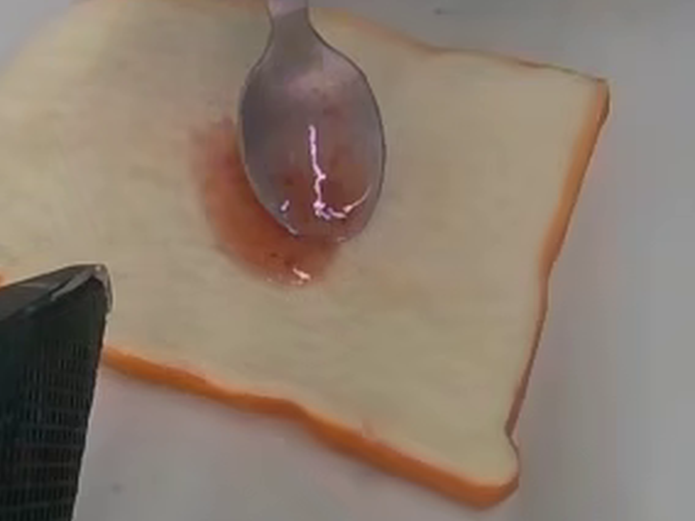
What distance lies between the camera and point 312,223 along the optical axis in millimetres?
208

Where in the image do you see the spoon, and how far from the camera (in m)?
[312, 145], 0.207 m

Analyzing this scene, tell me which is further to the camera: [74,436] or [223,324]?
[223,324]

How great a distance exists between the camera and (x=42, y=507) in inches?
3.26

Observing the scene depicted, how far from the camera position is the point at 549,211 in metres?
0.216

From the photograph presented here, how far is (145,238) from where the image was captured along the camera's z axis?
21.2cm

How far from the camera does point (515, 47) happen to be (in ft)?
0.859

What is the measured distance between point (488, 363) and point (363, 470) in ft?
0.107

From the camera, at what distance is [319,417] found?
0.619 ft

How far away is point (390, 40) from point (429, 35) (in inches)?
0.57

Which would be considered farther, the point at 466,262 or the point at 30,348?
the point at 466,262

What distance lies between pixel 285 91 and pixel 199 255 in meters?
0.040

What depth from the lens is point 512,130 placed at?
22.9cm

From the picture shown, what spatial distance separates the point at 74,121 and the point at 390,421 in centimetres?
10.7

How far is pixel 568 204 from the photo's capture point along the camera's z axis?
0.719ft

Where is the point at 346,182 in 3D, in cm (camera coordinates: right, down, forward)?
(0.0, -1.7, 20.9)

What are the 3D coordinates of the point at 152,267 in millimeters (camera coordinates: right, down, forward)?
(-41, 1, 208)
